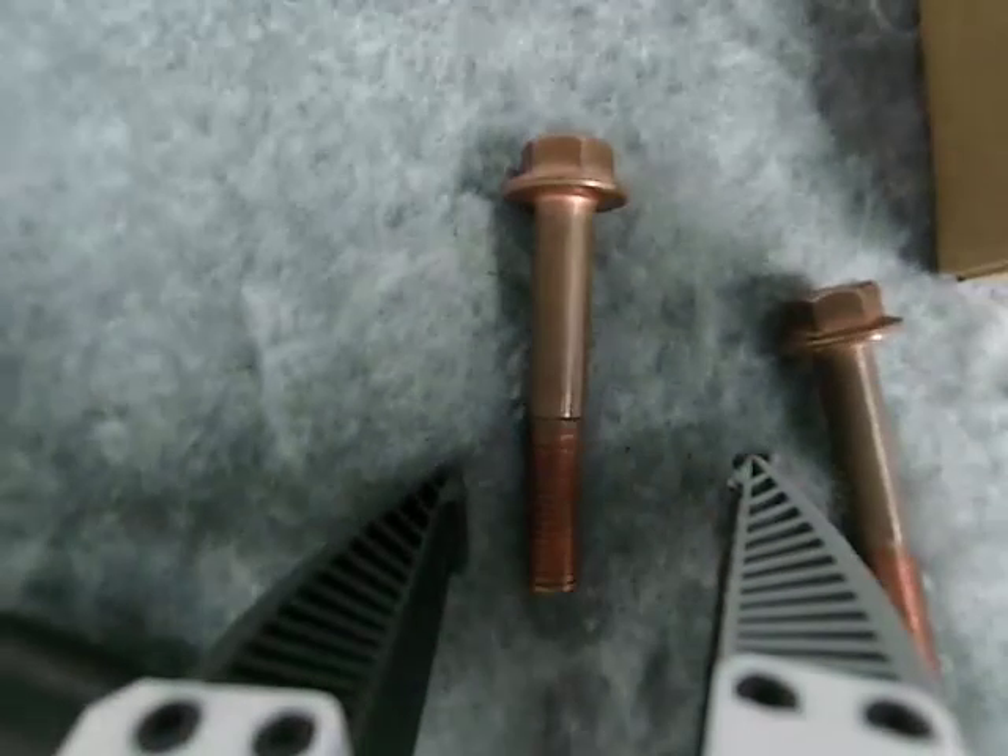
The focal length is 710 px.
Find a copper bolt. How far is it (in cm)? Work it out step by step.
Pixel: (559, 378)
Edges: (565, 136), (565, 591)
Apparent size = 591 - 136 = 455 px
Actual size ≈ 8.1 cm
Depth = focal length × actual size / apparent size = 710 × 8.1 / 455 = 12.6 cm
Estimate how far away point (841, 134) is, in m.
0.146
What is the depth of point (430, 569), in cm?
10.6
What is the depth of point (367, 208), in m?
0.131
